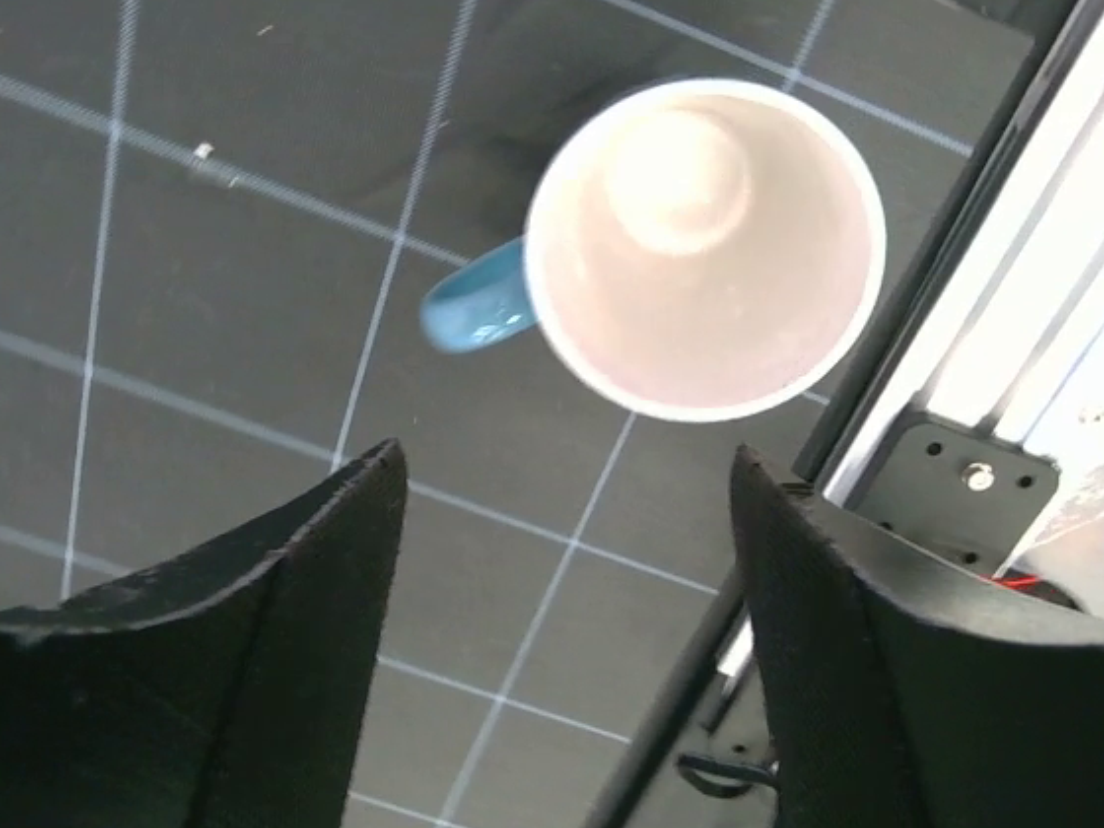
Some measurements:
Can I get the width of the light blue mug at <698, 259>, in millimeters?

82 millimeters

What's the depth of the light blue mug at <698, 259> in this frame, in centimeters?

27.1 centimeters

